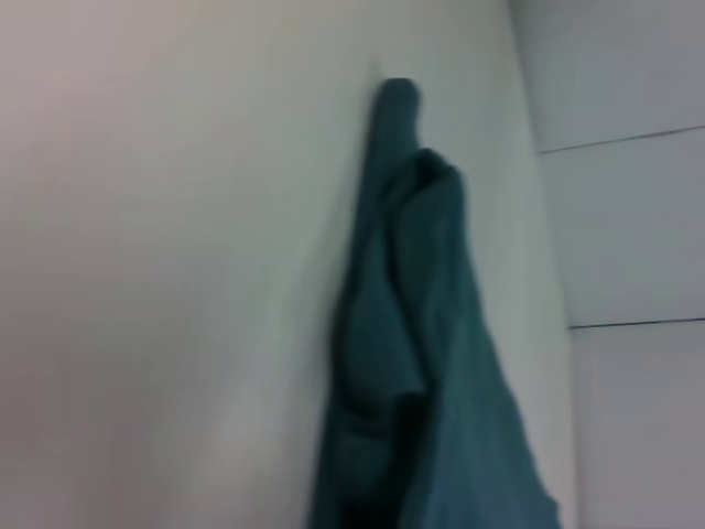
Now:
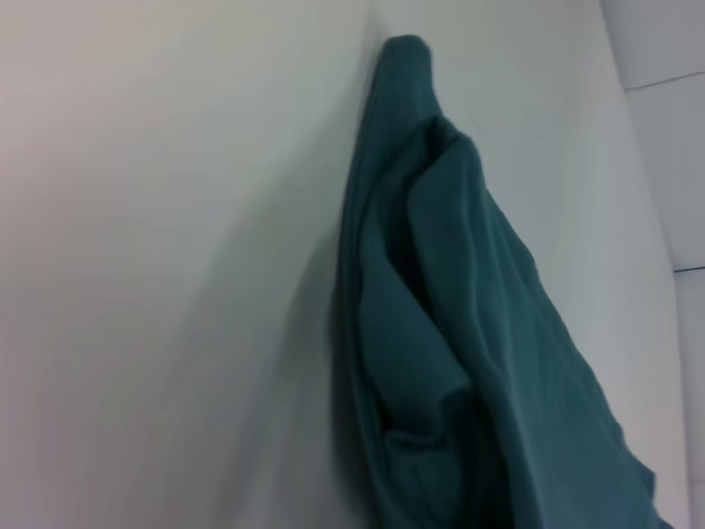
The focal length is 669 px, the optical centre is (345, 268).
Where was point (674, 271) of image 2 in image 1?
[569, 327]
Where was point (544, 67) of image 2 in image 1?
[479, 109]
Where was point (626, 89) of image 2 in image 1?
[538, 152]
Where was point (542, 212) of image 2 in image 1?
[474, 237]
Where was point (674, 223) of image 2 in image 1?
[572, 281]
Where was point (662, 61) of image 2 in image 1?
[571, 129]
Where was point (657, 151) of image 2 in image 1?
[560, 212]
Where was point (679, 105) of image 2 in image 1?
[583, 171]
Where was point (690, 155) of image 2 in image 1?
[589, 219]
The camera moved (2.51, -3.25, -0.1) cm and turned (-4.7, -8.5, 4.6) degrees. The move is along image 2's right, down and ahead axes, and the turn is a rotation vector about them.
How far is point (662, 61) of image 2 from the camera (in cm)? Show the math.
Match in image 1: (571, 129)
Lens distortion: small
Corrected for the turn = (571, 129) rotated by (4.7, 8.5, -4.6) degrees = (679, 36)
Shift in y = 36 - 61 = -25 px
Pixels from centre = 36 - 268 = -232 px
Depth = (focal length · move down - pixels from centre · move ahead) / shift = (669 · (-3.25) - (-232) · (-0.1)) / (-25) = (-2174.25 - 23.2) / (-25) = -2197.45 / (-25) = 87.9 cm
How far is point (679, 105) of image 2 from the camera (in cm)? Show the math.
Match in image 1: (583, 171)
Lens distortion: small
Corrected for the turn = (583, 171) rotated by (4.7, 8.5, -4.6) degrees = (695, 81)
Shift in y = 81 - 105 = -24 px
Pixels from centre = 81 - 268 = -187 px
Depth = (focal length · move down - pixels from centre · move ahead) / shift = (669 · (-3.25) - (-187) · (-0.1)) / (-24) = (-2174.25 - 18.7) / (-24) = -2192.95 / (-24) = 91.4 cm
